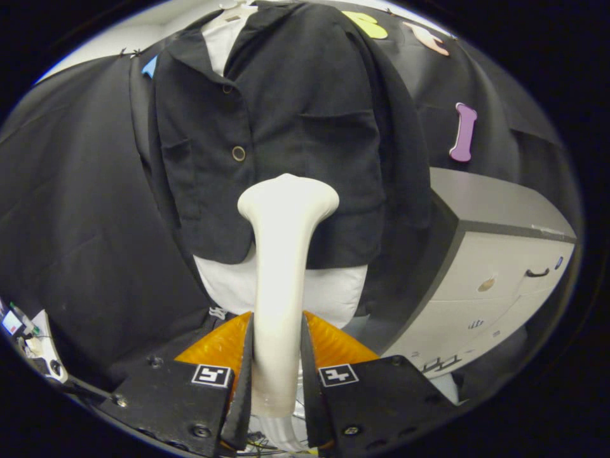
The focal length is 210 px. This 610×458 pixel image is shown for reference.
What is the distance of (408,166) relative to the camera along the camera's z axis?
23.2cm

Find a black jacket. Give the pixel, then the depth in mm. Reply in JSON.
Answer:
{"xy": [287, 127], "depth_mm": 235}

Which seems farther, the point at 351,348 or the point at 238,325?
the point at 238,325

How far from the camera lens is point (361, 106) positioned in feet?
0.691

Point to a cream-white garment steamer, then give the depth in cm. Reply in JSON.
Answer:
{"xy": [282, 254], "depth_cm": 14.0}

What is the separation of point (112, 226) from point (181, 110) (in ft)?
2.492

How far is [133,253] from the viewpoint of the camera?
0.697 metres

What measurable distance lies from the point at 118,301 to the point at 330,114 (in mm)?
1132

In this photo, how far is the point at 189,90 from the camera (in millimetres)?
209

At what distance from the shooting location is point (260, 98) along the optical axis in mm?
219

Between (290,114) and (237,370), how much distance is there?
0.289 m

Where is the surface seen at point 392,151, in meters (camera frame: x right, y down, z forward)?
(0.127, -0.124, 0.252)

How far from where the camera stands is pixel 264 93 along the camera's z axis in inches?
8.43

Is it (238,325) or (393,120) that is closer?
(238,325)

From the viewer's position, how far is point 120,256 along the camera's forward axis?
0.630m

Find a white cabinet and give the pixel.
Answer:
(494, 280)

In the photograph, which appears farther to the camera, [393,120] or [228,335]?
[393,120]

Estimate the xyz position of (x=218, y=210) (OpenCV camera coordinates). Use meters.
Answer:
(-0.139, -0.035, 0.309)

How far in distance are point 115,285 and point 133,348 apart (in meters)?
0.451

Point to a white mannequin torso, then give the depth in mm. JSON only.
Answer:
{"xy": [335, 294], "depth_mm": 345}

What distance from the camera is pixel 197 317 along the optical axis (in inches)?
42.88
